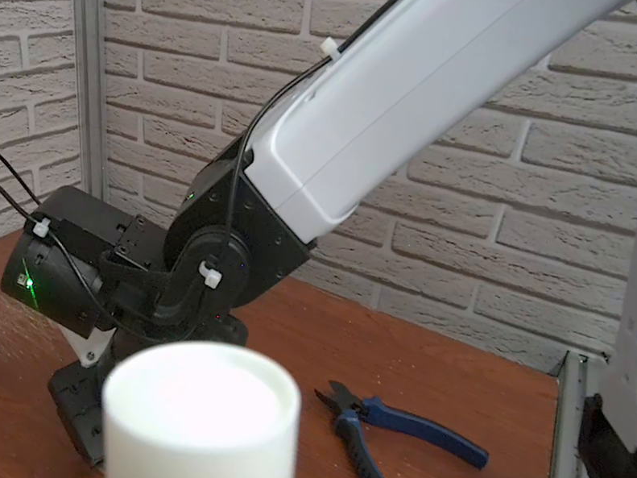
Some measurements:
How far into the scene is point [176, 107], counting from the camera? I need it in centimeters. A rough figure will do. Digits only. 80
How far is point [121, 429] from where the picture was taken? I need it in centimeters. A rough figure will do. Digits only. 6
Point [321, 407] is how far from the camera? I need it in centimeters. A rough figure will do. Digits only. 54
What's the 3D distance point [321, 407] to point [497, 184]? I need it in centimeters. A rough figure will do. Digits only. 31
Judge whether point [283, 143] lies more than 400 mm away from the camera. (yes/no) No
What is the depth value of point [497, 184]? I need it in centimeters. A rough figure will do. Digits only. 67
